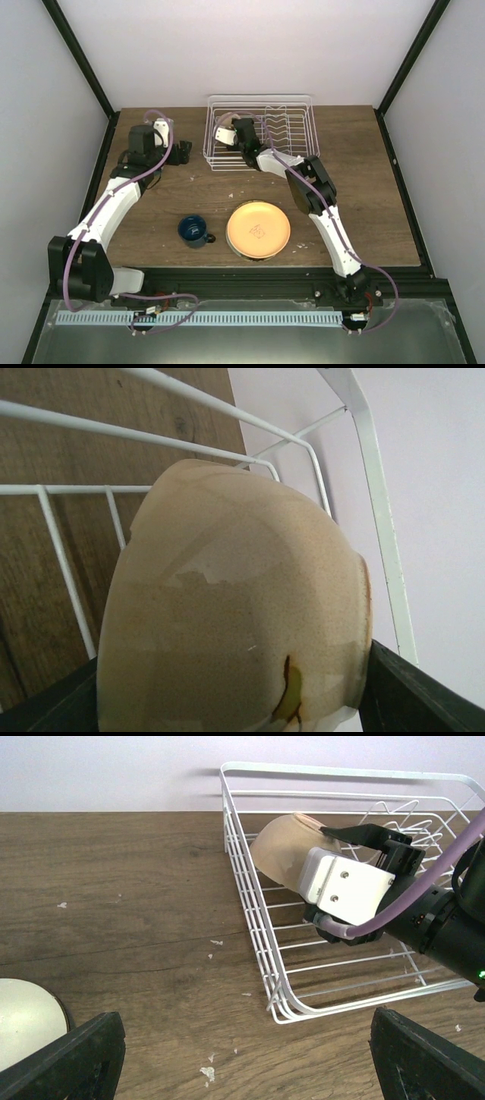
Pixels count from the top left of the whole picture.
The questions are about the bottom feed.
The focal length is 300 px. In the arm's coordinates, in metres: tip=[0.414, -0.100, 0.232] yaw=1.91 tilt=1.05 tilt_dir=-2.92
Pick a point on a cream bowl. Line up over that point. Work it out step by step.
Cream bowl: pixel (280, 849)
Where the gripper would land: (202, 1090)
Offset right in the image ≈ 0.057 m
Offset up in the image ≈ 0.208 m
Image right, in the arm's axes = (cos(yaw), sin(yaw)) = (cos(1.91), sin(1.91)) = (-0.333, 0.943)
Image up, in the arm's axes = (-sin(yaw), cos(yaw)) = (-0.943, -0.333)
Move = offset right × image right + offset up × image up = 0.057 × (-0.333, 0.943) + 0.208 × (-0.943, -0.333) = (-0.215, -0.016) m
New position = tip + move = (0.414, -0.100) + (-0.215, -0.016) = (0.199, -0.116) m
Distance to move = √((-0.215)² + (-0.016)²) = 0.216 m
Lined up before the move (within 0.02 m)? 0.216 ≥ 0.02, so no
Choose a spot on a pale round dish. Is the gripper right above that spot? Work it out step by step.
Pale round dish: pixel (23, 1020)
Where the gripper would land: (202, 1090)
Offset right in the image ≈ -0.144 m
Offset up in the image ≈ 0.041 m
Image right, in the arm's axes = (cos(yaw), sin(yaw)) = (cos(1.91), sin(1.91)) = (-0.333, 0.943)
Image up, in the arm's axes = (-sin(yaw), cos(yaw)) = (-0.943, -0.333)
Move = offset right × image right + offset up × image up = -0.144 × (-0.333, 0.943) + 0.041 × (-0.943, -0.333) = (0.009, -0.149) m
New position = tip + move = (0.414, -0.100) + (0.009, -0.149) = (0.423, -0.249) m
Distance to move = √(0.009² + (-0.149)²) = 0.149 m
Lined up (within 0.02 m)? 0.149 ≥ 0.02, so no
